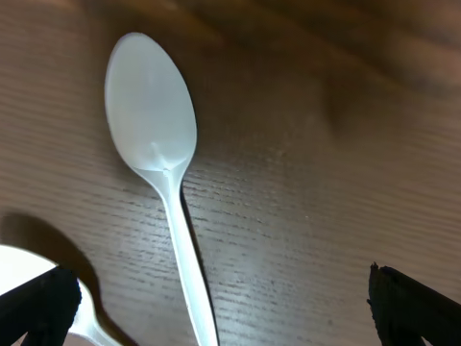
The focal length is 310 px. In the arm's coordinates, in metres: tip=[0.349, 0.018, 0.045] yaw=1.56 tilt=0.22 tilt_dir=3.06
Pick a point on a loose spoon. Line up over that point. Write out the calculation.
Loose spoon: at (156, 135)
Where the gripper would land: (216, 217)
Error right in the picture ≈ -0.025 m
Error up in the picture ≈ 0.040 m
Picture right, in the arm's axes = (cos(yaw), sin(yaw)) = (cos(1.56), sin(1.56)) = (0.011, 1.000)
Picture up, in the arm's axes = (-sin(yaw), cos(yaw)) = (-1.000, 0.011)
Move = error right · picture right + error up · picture up = -0.025 · (0.011, 1.000) + 0.040 · (-1.000, 0.011) = (-0.040, -0.025) m
Target = tip + move = (0.349, 0.018) + (-0.040, -0.025) = (0.309, -0.007) m
Length of the move = √((-0.040)² + (-0.025)²) = 0.047 m
Lined up before moving (within 0.02 m)? 0.047 ≥ 0.02, so no
